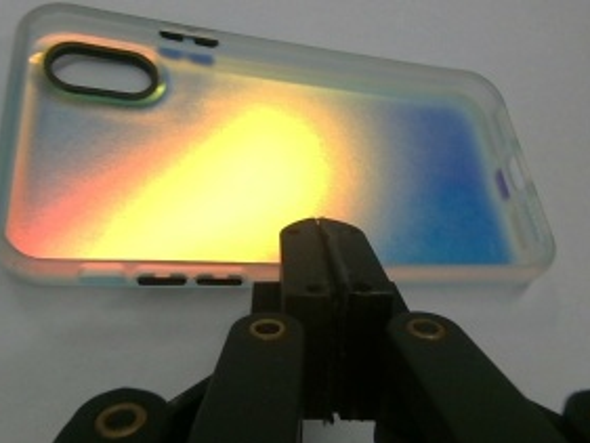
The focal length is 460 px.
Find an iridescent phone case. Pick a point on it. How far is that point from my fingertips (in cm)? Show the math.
Where the fingertips would meet: pixel (311, 260), depth ≈ 11.2 cm
Iridescent phone case: pixel (271, 133), depth ≈ 13.9 cm
Forward = object depth - fingertip depth = 13.9 - 11.2 = 2.7 cm
Right of the fingertips ≈ -1.0 cm
Down from the fingertips ≈ -3.8 cm
Straight-line distance = sqrt(forward^2 + right^2 + down^2) = sqrt(2.7^2 + (-1.0)^2 + (-3.8)^2) = 4.8 cm
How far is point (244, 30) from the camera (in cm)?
15.1
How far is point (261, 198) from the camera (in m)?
0.120
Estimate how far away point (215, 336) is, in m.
0.097
